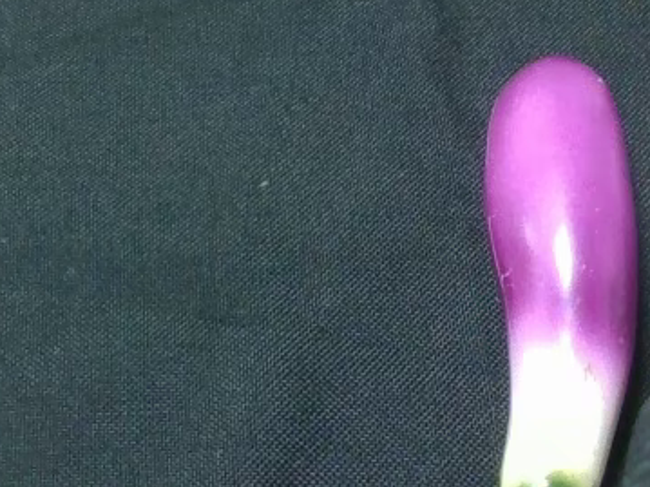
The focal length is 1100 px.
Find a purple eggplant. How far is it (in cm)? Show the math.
Position in the image: (556, 181)
Endpoints: (508, 334), (634, 335)
Size in pixels = sqrt((634 - 508)^2 + (335 - 334)^2) = 126 px
Actual size ≈ 4.0 cm
Depth = focal length * actual size / size in pixels = 1100 * 4.0 / 126 = 34.9 cm
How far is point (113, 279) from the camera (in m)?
0.402
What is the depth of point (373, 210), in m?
0.415
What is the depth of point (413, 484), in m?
0.360
